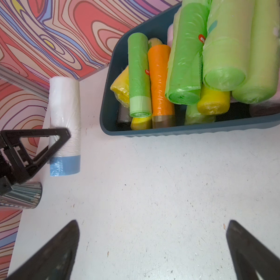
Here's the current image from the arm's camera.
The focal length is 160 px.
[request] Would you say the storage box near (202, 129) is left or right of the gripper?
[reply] Right.
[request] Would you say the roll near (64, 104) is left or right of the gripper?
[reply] Left.
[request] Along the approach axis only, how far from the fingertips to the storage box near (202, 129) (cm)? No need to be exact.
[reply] 14 centimetres.
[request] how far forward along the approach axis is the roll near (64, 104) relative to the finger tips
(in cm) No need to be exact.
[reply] 19 centimetres.
